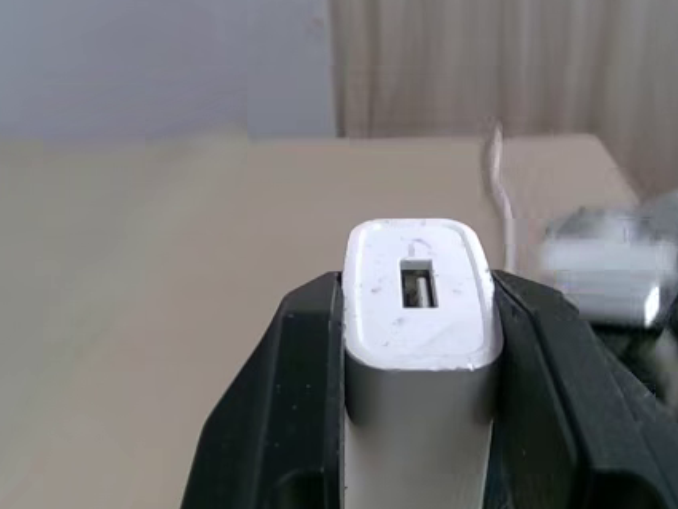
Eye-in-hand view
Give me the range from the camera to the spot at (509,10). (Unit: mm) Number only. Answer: 1331
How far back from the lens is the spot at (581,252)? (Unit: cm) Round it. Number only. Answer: 24
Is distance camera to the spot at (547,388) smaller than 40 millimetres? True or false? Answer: False
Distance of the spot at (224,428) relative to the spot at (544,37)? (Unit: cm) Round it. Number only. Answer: 145
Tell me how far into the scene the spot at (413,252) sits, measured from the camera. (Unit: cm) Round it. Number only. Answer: 10
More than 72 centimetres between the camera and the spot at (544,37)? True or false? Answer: True
